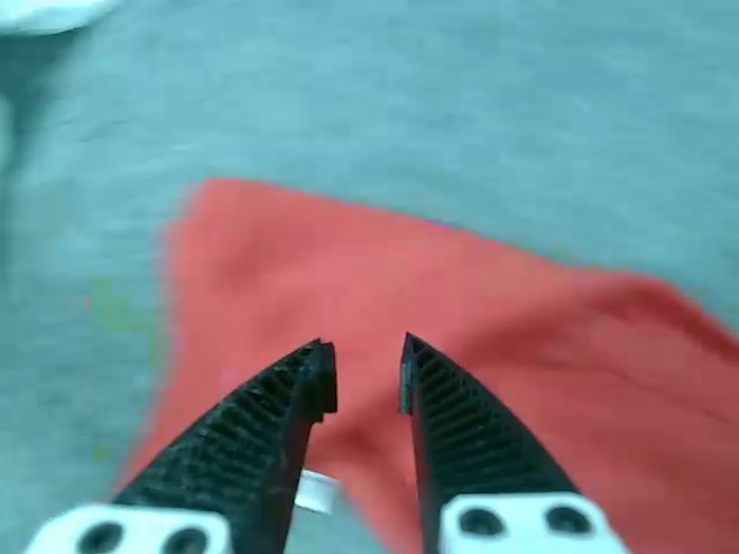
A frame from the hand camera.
Distance from point column 725, row 459 to the red shirt located at column 485, row 335?
approx. 10.4 cm
Give me the range from the camera to point column 344, row 105.
approx. 25.5 cm
Which lies at a shorter distance from the camera: point column 725, row 459 or point column 32, row 337?
point column 725, row 459
What depth does the camera see the red shirt located at column 485, row 335 at?
approx. 22.2 cm
